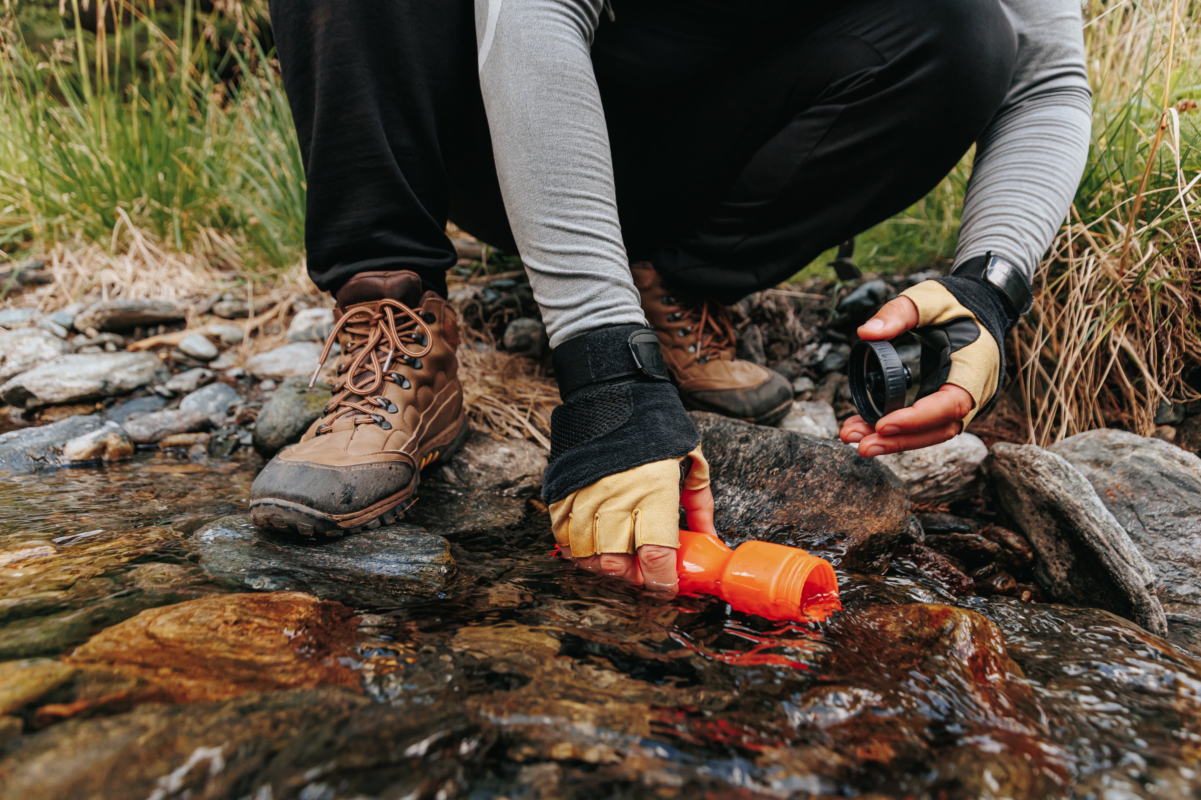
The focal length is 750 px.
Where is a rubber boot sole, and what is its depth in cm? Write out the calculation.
Location: (363, 517)
Opposite edges: (259, 527), (468, 433)
Apparent size = sqrt((468 - 259)**2 + (527 - 433)**2) = 229 px
Physical size ~ 17.1 cm
Distance from the camera = focal length * physical size / apparent size = 750 * 17.1 / 229 = 56.0 cm
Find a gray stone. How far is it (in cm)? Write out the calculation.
Location: (328, 560)
Opposite edges: (196, 551), (455, 570)
Apparent size = sqrt((455 - 196)**2 + (570 - 551)**2) = 260 px
Physical size ~ 18.5 cm
Distance from the camera = focal length * physical size / apparent size = 750 * 18.5 / 260 = 53.4 cm
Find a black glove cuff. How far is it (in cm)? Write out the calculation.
Location: (614, 433)
Opposite edges: (543, 475), (682, 404)
Apparent size = sqrt((682 - 543)**2 + (475 - 404)**2) = 156 px
Physical size ~ 11.4 cm
Distance from the camera = focal length * physical size / apparent size = 750 * 11.4 / 156 = 54.8 cm
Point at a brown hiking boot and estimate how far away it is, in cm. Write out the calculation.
Location: (372, 414)
Opposite edges: (312, 534), (430, 291)
Apparent size = sqrt((430 - 312)**2 + (534 - 291)**2) = 270 px
Physical size ~ 23.3 cm
Distance from the camera = focal length * physical size / apparent size = 750 * 23.3 / 270 = 64.7 cm
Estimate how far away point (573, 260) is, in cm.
55.1
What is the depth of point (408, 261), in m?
0.657
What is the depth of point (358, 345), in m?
0.667
